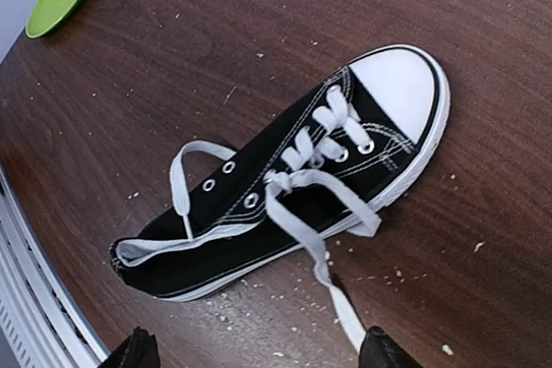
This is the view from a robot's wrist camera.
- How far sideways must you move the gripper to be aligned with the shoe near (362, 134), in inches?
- 2.5 inches to the right, roughly.
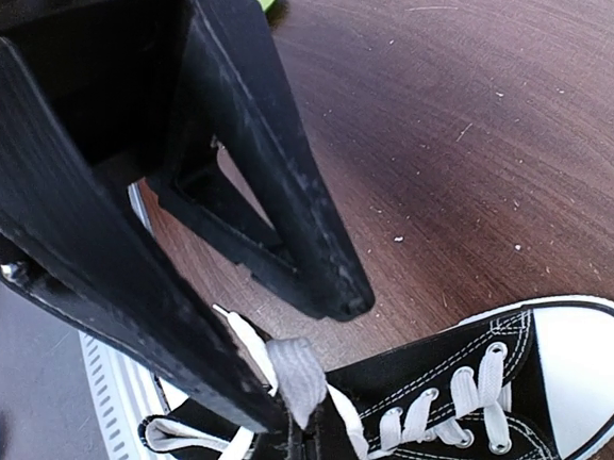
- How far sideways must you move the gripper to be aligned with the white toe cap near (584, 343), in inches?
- 4.5 inches to the right, roughly.
